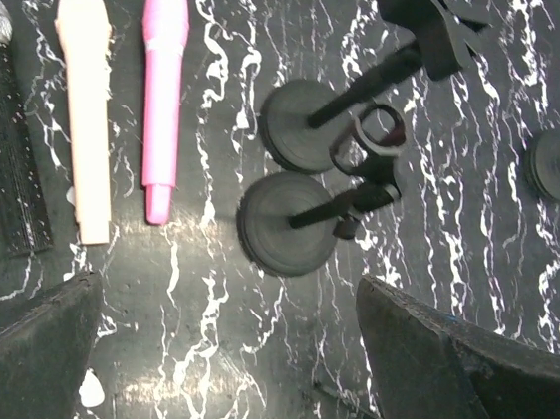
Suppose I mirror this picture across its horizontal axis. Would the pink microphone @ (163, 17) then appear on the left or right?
left
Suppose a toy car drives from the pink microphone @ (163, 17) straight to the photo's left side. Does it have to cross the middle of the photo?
no
